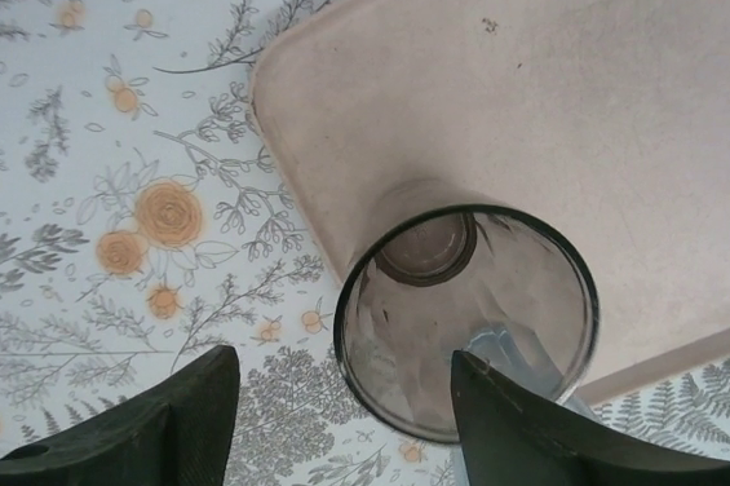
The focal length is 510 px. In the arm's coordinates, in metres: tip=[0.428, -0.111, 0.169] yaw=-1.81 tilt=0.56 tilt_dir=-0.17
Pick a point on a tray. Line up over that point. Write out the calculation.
Tray: pixel (594, 106)
Spot straight below the gripper: (345, 339)
Gap right in the image ≈ 0.124 m
Gap up in the image ≈ 0.075 m
Image right, in the arm's axes = (cos(yaw), sin(yaw)) = (cos(-1.81), sin(-1.81)) = (-0.237, -0.972)
Image up, in the arm's axes = (-sin(yaw), cos(yaw)) = (0.972, -0.237)
Move = gap right × image right + gap up × image up = 0.124 × (-0.237, -0.972) + 0.075 × (0.972, -0.237) = (0.044, -0.138) m
Target = tip + move = (0.428, -0.111) + (0.044, -0.138) = (0.472, -0.249) m
Distance to move = √(0.044² + (-0.138)²) = 0.145 m
Lined up before the move (within 0.02 m)? 0.145 ≥ 0.02, so no
